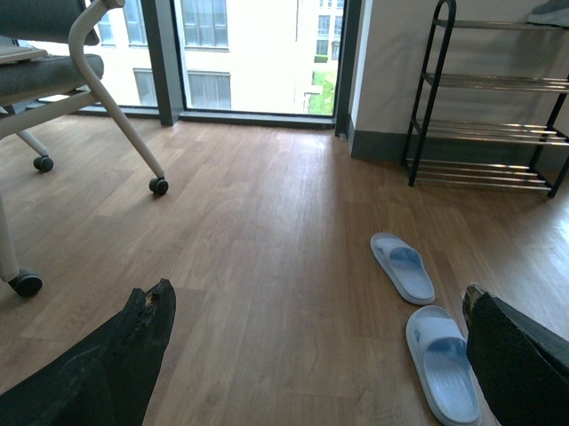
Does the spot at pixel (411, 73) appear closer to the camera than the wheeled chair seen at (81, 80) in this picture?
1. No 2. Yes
1
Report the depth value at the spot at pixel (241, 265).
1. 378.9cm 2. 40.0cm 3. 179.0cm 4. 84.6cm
4
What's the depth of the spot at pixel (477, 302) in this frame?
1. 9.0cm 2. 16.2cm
1
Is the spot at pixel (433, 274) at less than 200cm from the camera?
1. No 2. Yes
2
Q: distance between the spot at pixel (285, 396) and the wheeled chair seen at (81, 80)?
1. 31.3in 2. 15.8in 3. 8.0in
1
